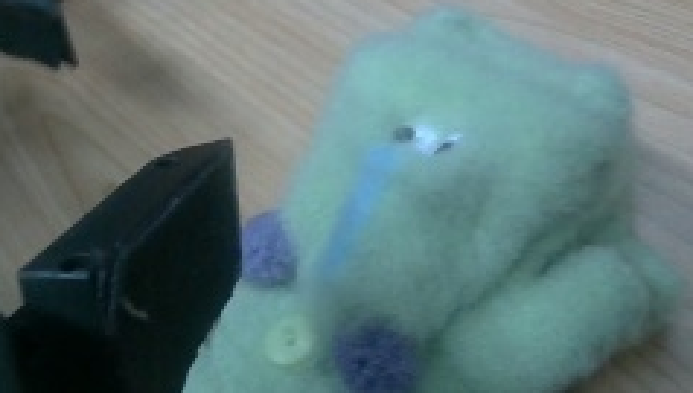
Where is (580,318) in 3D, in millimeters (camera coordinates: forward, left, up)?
(120, -45, -24)

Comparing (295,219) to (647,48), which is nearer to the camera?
(295,219)

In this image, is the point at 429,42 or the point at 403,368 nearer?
the point at 403,368

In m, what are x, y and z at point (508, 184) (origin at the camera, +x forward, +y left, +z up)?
(0.118, -0.031, 0.002)

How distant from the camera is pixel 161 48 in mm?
242

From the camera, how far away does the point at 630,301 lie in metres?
0.121

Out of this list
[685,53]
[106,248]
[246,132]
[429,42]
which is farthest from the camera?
[246,132]

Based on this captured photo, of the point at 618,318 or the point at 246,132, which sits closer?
the point at 618,318

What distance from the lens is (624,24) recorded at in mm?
182

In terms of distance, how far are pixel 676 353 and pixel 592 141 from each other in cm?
5.7

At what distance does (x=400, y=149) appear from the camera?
0.124m

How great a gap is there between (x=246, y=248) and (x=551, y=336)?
0.218 feet

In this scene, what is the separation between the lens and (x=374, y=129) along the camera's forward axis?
5.18 inches

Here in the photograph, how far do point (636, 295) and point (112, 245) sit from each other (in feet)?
0.321

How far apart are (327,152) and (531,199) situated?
46mm

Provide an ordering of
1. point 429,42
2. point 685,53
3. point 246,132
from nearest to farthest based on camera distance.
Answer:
point 429,42
point 685,53
point 246,132

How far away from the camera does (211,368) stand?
0.433ft

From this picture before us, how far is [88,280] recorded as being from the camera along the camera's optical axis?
66 mm

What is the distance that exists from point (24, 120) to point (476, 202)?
0.190 meters

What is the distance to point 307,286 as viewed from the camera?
0.132 metres

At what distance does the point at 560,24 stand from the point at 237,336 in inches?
5.24

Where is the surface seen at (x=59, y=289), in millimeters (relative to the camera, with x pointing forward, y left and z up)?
(67, 28, -9)

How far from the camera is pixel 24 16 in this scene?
0.577 ft
